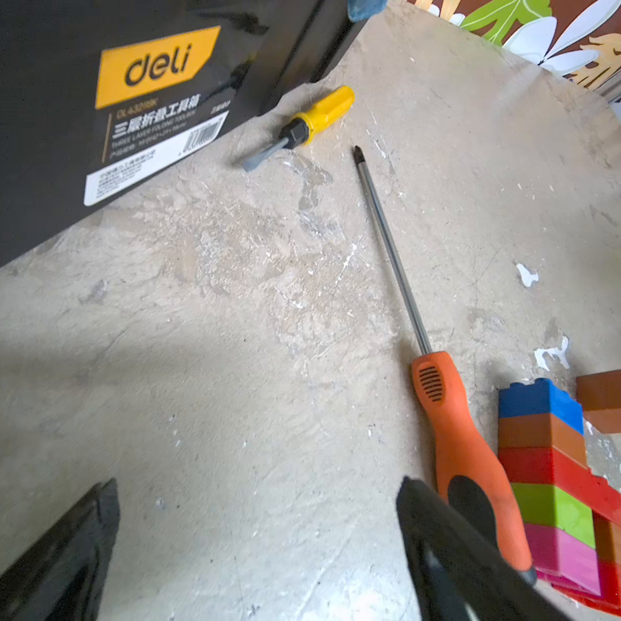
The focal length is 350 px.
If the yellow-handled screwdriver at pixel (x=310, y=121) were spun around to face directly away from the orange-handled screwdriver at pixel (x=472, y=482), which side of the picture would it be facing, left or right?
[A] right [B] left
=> B
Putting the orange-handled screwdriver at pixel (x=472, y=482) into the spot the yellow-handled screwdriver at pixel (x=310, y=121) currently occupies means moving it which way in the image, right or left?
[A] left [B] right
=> A
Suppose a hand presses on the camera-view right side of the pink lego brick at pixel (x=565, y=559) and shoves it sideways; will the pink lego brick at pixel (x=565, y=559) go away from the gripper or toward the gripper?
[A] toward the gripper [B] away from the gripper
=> A
